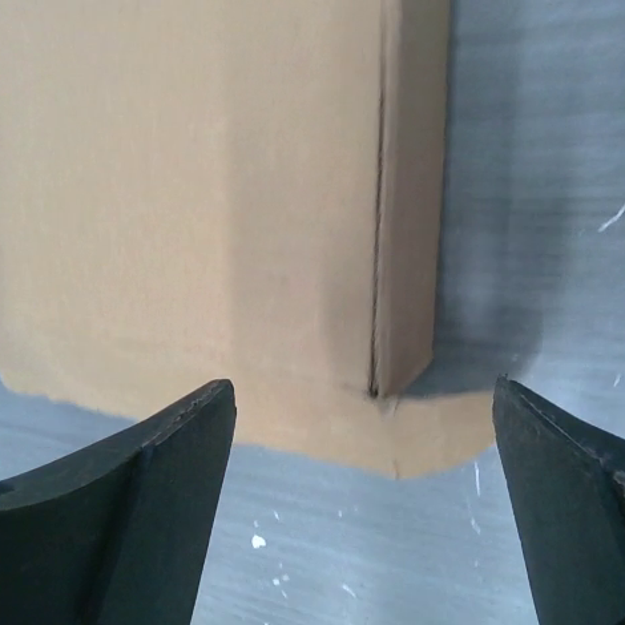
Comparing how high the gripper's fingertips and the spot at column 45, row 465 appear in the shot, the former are higher.
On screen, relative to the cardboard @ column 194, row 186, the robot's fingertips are lower.
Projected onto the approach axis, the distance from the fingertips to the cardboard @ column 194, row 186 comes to 10 centimeters.
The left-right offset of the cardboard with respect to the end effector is 7 centimeters to the left.
